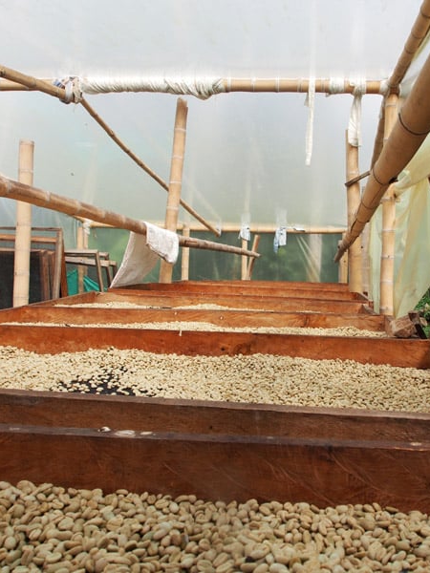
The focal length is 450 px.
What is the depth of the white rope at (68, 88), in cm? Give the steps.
Endpoints: (53, 84), (81, 84)
Physical size: about 29.8 cm
Apparent size = 81 - 53 = 28 px
Depth = focal length * physical size / apparent size = 450 * 29.8 / 28 = 478.9 cm
